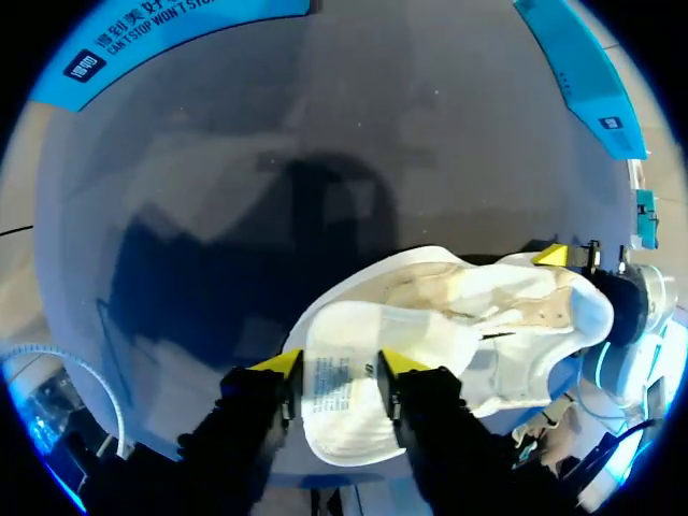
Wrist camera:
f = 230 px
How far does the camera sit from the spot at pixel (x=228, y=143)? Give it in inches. About 5.5 inches from the camera.
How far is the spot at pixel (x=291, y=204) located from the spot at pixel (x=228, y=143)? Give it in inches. My estimate is 2.9 inches.
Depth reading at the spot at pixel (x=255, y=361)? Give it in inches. Around 7.1 inches.
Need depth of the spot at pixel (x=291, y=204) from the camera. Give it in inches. That's 6.2 inches.
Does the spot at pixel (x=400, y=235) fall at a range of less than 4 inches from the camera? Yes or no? No.
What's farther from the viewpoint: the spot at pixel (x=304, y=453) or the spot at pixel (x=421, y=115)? The spot at pixel (x=304, y=453) is further away.
